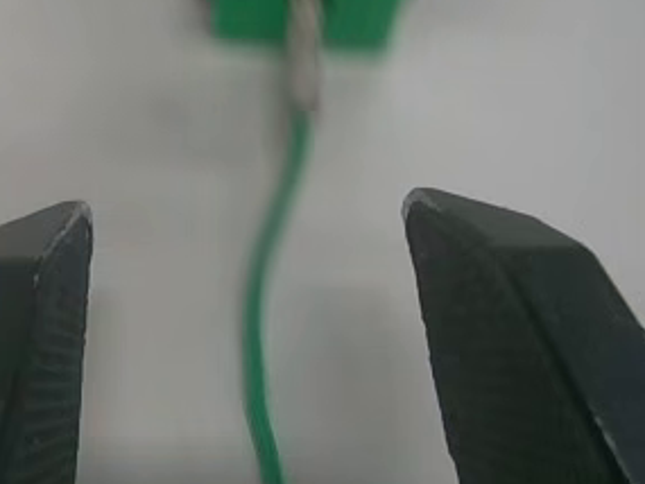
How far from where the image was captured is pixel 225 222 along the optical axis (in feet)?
0.424

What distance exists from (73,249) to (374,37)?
0.234ft

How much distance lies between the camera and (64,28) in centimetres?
13.9

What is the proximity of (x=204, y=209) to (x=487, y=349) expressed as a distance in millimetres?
59

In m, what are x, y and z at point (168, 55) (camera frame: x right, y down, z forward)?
(-0.024, -0.030, 0.140)

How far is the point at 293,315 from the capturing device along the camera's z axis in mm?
124

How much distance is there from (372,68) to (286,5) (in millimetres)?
19

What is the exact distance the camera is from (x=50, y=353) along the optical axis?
74mm

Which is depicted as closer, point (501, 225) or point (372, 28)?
point (501, 225)

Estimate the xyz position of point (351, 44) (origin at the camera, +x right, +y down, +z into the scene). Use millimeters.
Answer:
(4, -31, 142)

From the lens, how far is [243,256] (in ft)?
0.418

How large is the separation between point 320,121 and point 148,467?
5.7cm

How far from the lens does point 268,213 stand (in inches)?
5.14

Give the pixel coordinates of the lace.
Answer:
(254,331)

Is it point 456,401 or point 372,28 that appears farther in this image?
point 372,28

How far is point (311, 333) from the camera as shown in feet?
0.406

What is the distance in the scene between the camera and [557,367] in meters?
0.069
